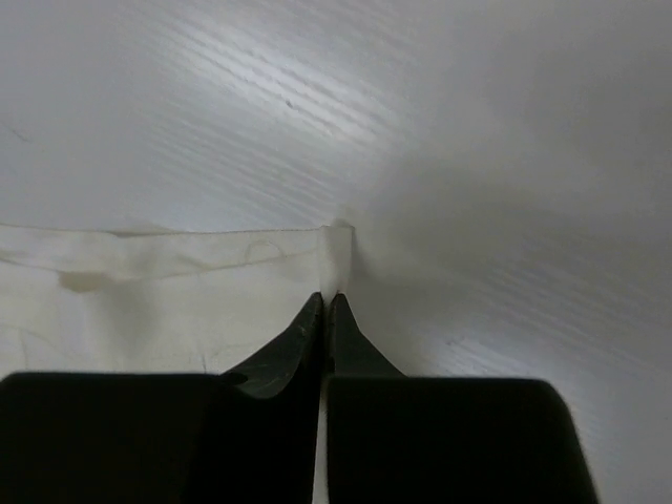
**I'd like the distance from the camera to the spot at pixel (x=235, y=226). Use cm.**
15.4

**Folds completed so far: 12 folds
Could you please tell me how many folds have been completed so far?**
12 folds

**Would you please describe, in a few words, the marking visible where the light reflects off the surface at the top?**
Fine, roughly parallel diagonal streaks.

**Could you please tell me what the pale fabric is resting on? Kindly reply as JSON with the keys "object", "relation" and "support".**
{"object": "pale fabric", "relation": "on", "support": "light grey surface"}

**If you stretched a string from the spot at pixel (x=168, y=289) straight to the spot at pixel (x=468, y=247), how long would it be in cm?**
12.0

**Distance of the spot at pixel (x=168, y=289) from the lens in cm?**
17.0

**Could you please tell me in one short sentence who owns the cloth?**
Sorry, I can't tell who owns it from the photo.

